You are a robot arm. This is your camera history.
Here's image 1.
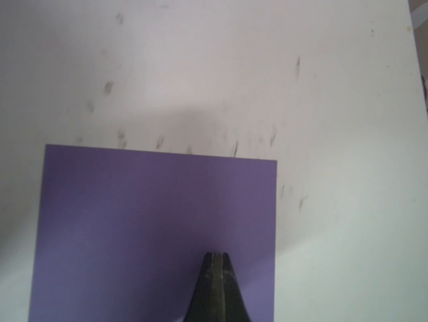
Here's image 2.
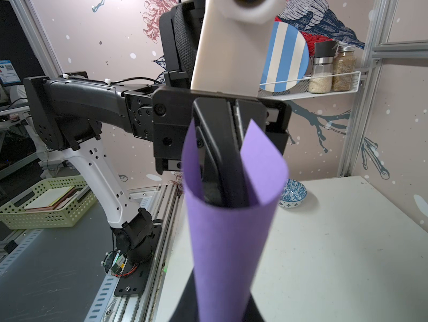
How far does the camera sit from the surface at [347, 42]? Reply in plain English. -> 57.2 cm or so.
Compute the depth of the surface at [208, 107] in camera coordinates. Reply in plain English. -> Roughly 10.4 cm from the viewpoint.
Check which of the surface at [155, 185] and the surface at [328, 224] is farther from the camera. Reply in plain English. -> The farther one is the surface at [155, 185].
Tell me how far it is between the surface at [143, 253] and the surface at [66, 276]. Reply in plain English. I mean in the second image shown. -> 22.0 cm or so.
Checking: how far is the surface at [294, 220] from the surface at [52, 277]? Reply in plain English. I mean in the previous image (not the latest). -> Around 11.9 cm, point to point.
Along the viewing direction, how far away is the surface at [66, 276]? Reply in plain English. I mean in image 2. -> The camera is 49.8 cm from the surface at [66, 276].
